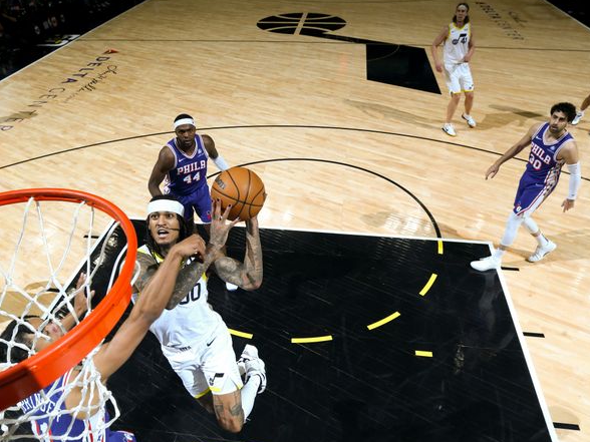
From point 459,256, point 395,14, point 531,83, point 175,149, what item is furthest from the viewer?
point 395,14

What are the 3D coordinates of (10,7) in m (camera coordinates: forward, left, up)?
(12.00, 7.35, 5.50)

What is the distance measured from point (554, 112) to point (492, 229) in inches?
65.4

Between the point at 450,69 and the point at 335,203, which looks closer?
the point at 335,203

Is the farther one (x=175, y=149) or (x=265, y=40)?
(x=265, y=40)

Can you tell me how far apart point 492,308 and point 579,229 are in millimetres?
1900

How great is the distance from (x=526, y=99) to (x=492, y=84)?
2.89 feet

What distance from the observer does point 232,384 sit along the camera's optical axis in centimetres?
281

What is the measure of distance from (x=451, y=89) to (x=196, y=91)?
463 cm

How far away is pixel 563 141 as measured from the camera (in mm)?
3837

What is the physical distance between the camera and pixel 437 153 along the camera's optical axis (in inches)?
263

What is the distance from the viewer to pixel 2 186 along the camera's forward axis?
5.96 m

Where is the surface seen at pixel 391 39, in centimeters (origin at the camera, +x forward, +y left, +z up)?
(1153, -237, 445)

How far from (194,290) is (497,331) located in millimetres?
2686

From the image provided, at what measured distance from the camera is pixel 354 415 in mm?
3264

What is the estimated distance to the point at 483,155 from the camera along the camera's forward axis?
6623 mm

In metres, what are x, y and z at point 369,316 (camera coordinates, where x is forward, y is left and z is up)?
(4.04, -0.66, -0.84)

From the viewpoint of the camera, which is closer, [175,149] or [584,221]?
[175,149]

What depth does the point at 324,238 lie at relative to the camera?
5.02 m

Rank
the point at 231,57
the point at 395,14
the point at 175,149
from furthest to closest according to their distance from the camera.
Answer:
the point at 395,14, the point at 231,57, the point at 175,149

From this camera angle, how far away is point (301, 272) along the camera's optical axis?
14.9 ft

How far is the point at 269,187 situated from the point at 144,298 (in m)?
3.97

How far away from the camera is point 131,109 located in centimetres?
815
